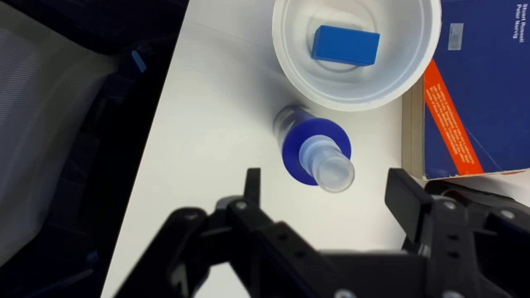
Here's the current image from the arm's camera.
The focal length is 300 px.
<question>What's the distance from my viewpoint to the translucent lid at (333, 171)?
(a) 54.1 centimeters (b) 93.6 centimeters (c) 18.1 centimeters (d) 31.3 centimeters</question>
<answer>(c) 18.1 centimeters</answer>
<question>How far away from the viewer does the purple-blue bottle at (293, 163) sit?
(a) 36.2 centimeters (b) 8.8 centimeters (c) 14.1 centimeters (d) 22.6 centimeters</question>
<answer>(d) 22.6 centimeters</answer>
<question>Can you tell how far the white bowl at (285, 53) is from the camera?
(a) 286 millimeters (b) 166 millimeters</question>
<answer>(a) 286 millimeters</answer>
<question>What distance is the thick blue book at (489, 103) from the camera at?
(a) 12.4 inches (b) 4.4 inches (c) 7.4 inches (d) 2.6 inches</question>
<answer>(a) 12.4 inches</answer>
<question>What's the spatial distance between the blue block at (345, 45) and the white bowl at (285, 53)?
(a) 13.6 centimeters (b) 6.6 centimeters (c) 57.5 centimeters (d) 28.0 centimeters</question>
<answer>(b) 6.6 centimeters</answer>
